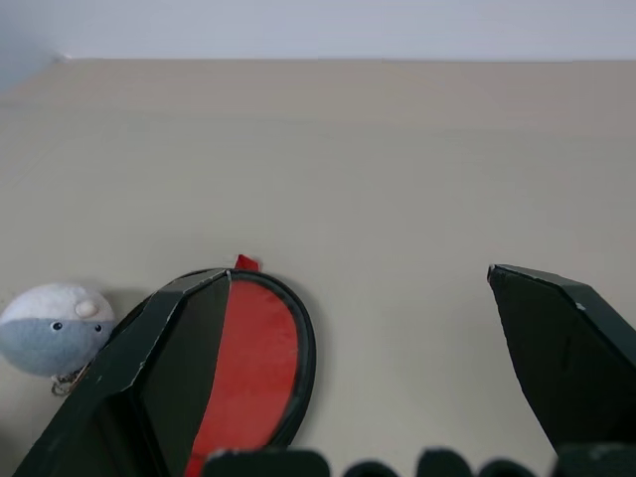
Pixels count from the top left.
<question>In this picture, how far from the camera is the spot at pixel (300, 305)?</question>
<answer>roughly 11.6 inches</answer>
<question>Which one is more in the foreground, the spot at pixel (566, 403) or the spot at pixel (25, 351)?</question>
<answer>the spot at pixel (566, 403)</answer>
<question>Which is closer to the camera if you compare the spot at pixel (313, 436) and the spot at pixel (548, 396)?</question>
<answer>the spot at pixel (548, 396)</answer>
<question>Length of the straight line joining the spot at pixel (25, 351) and the spot at pixel (14, 302)?</question>
<answer>roughly 1.4 inches</answer>
<question>Estimate the camera's range to the spot at pixel (14, 302).</question>
<answer>roughly 10.5 inches</answer>
<question>I'd like the distance from the camera to the spot at pixel (303, 361).</question>
<answer>roughly 10.6 inches</answer>
